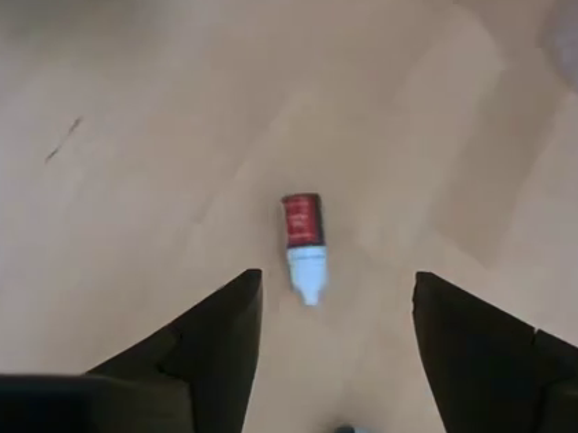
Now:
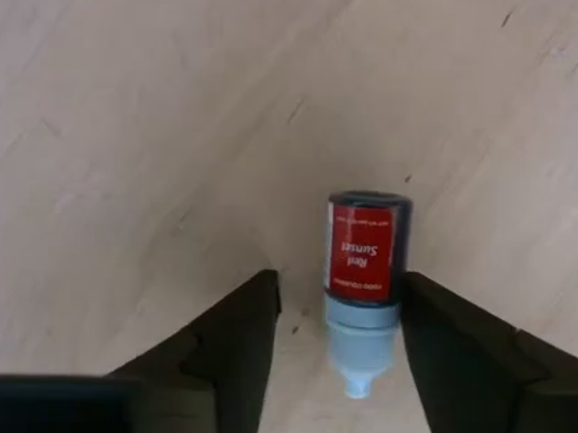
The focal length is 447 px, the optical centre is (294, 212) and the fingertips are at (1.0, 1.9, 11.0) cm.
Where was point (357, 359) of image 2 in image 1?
[306, 278]
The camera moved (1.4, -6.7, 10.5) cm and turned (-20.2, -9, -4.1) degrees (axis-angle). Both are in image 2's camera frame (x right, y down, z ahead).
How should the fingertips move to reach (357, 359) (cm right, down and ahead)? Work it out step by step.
In image 1: (306, 278)
Lens distortion: small
With the camera's turn undone = (306, 278) rotated by (20.2, 9, 4.1) degrees = (379, 122)
Shift in y = 122 − 359 = -237 px
Pixels from centre = 122 − 212 = -90 px
Depth = (focal length × move down − pixels from centre × move ahead) ÷ shift = (447 × (-6.7) − (-90) × 10.5) ÷ (-237) = (-2994.9 − (-945)) ÷ (-237) = -2049.9 ÷ (-237) = 8.6 cm
Right of the camera = (x − centre x) × depth ÷ focal length = (357 − 294) × 8.6 ÷ 447 = 1.2 cm
Down from the camera = (y − centre y) × depth ÷ focal length = (359 − 212) × 8.6 ÷ 447 = 2.8 cm
From the fingertips = (right, down, depth) − fingertips = (1.2, 2.8, 8.6) − (1.0, 1.9, 11.0) = (0.2, 0.9, -2.4) cm
If I closed now, would that point be between the fingertips? maybe
